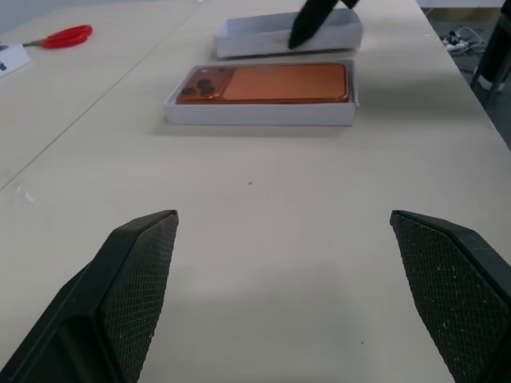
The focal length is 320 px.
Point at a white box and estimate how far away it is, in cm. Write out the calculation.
Location: (259, 35)
Opposite edges: (216, 36), (362, 28)
Size in pixels = √((362 − 216)² + (36 − 28)²) = 146 px
Actual size ≈ 17.6 cm
Depth = focal length × actual size / size in pixels = 320 × 17.6 / 146 = 38.6 cm
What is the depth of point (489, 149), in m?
0.230
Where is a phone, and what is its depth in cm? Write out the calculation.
Location: (320, 83)
Opposite edges: (185, 84), (347, 83)
Size in pixels = √((347 − 185)² + (84 − 83)²) = 162 px
Actual size ≈ 15.7 cm
Depth = focal length × actual size / size in pixels = 320 × 15.7 / 162 = 31.0 cm
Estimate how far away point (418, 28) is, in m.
0.414
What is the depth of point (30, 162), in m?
0.288
